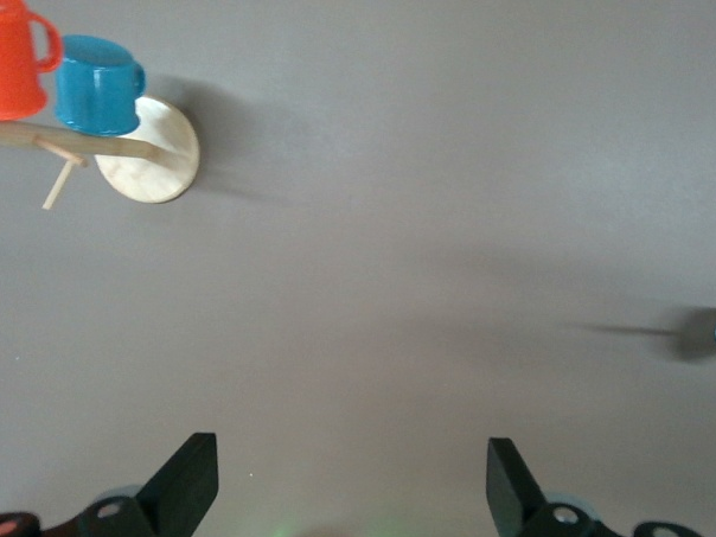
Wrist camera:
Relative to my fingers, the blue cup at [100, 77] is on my left.
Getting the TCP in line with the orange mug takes 247 mm to the left and 187 mm up.
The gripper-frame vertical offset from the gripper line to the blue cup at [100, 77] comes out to 235 mm up.
